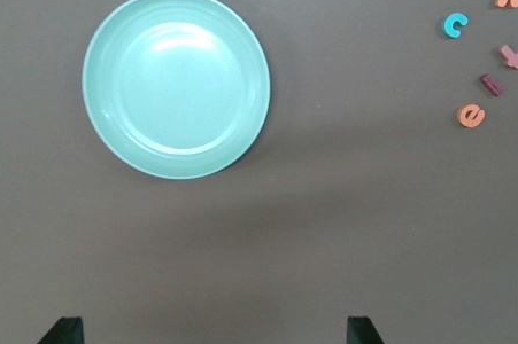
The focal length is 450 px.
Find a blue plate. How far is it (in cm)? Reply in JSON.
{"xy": [176, 72], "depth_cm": 48.1}
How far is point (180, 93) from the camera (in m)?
0.486
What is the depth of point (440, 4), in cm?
46.8
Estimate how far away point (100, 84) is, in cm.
47.3
